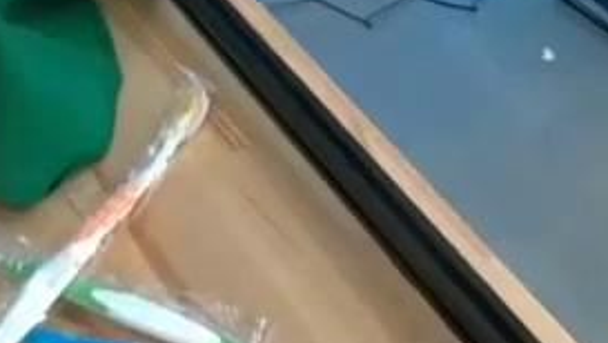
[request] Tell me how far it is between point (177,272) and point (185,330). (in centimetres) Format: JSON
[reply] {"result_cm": 3.6}
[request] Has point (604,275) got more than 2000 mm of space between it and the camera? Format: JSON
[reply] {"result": false}
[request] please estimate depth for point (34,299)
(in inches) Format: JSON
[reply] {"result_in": 12.3}
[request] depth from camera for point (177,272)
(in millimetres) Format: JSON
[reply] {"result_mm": 340}
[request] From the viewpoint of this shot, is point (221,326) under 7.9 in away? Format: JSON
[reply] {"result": false}
